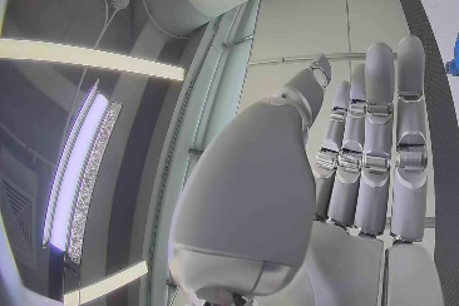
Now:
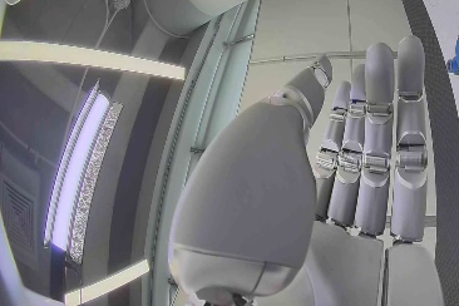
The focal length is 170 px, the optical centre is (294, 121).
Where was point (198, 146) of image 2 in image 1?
[197, 146]
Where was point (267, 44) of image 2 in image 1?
[266, 45]
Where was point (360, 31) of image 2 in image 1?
[359, 33]
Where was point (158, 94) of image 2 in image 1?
[157, 95]
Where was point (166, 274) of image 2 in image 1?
[164, 274]
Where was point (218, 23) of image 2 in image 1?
[217, 24]
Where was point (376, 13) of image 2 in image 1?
[375, 14]
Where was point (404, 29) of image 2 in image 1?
[403, 31]
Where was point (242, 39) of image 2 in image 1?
[241, 40]
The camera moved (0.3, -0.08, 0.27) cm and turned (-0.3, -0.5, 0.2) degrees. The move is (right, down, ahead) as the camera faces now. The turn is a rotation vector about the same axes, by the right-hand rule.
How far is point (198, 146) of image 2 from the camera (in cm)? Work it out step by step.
In image 1: (197, 146)
Lens distortion: too large to triangulate
Depth ≈ 172.0 cm
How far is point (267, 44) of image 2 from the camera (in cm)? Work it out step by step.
In image 1: (266, 45)
Lens distortion: too large to triangulate
Depth ≈ 137.9 cm
